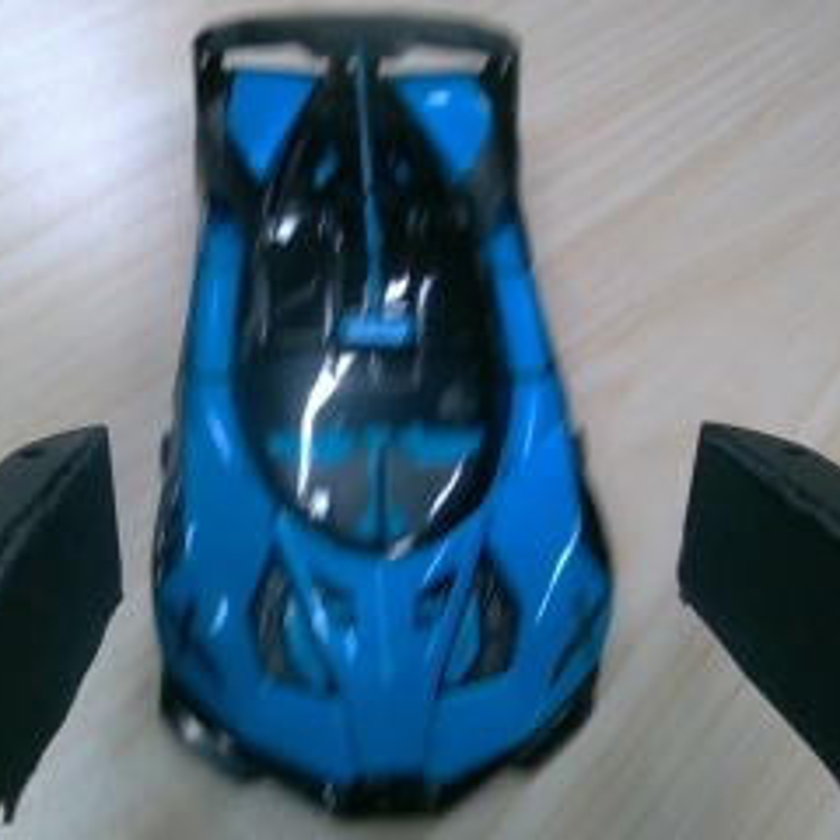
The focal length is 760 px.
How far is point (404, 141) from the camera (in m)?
0.15
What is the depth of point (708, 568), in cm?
9.2
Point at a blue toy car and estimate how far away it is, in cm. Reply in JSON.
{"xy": [383, 561], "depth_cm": 11.1}
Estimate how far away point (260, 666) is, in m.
0.11
